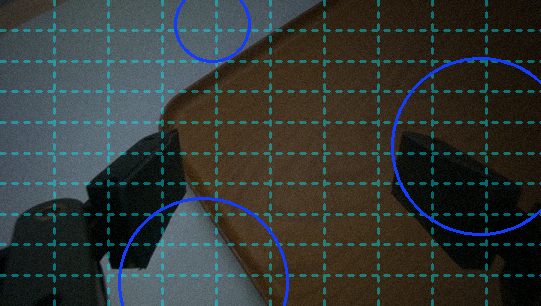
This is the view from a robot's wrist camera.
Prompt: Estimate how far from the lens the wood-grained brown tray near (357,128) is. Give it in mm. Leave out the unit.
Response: 214

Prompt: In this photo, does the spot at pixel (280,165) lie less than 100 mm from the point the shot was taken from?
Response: no

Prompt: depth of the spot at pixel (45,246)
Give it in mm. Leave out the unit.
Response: 56

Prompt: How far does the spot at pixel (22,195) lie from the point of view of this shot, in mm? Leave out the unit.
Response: 226

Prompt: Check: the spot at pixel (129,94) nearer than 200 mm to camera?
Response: no

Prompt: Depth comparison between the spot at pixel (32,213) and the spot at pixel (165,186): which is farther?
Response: spot at pixel (165,186)

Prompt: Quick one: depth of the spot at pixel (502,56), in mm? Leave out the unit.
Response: 226

